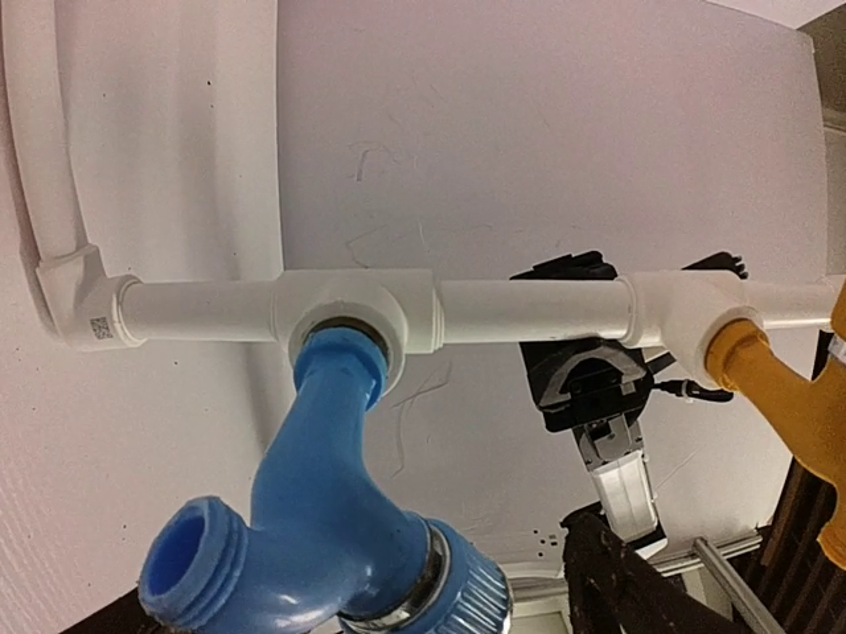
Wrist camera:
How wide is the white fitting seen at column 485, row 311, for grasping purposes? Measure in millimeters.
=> about 24 millimeters
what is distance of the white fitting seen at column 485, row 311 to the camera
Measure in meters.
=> about 0.172 meters
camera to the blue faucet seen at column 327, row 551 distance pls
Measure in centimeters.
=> about 6.5 centimeters
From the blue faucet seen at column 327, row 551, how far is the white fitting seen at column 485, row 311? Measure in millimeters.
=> about 121 millimeters
